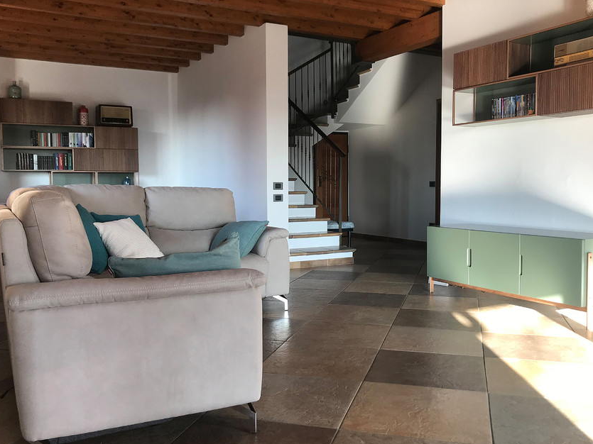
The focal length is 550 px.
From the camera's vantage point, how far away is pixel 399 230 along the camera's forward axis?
9072mm

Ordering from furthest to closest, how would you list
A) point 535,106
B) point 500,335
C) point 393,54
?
1. point 393,54
2. point 535,106
3. point 500,335

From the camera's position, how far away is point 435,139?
814 centimetres

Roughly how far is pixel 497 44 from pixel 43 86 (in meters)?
6.37

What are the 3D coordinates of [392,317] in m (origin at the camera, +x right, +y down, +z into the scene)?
(0.73, 0.73, 4.20)

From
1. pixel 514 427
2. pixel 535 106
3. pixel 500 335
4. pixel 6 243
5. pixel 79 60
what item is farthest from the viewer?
pixel 79 60

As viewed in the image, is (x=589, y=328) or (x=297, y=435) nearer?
(x=297, y=435)

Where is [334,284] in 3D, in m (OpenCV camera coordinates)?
(0.38, 0.62, 5.53)

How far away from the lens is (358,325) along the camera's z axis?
3.95 metres

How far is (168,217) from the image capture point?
176 inches

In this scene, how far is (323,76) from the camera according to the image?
355 inches

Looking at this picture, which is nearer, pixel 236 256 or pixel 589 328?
pixel 236 256

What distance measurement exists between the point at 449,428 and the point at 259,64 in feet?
16.0

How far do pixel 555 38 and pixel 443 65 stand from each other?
4.46 feet

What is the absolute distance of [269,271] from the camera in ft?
14.2

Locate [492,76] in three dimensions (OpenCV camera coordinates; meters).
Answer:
(1.69, -1.25, 4.74)

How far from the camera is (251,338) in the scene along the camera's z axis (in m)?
2.18

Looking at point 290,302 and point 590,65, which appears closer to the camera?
point 590,65

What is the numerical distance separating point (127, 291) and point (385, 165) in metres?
7.71

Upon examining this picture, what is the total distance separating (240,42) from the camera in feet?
22.0

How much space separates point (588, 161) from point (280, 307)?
8.93 feet

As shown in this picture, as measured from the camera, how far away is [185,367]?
2.09m

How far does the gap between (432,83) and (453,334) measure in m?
5.39
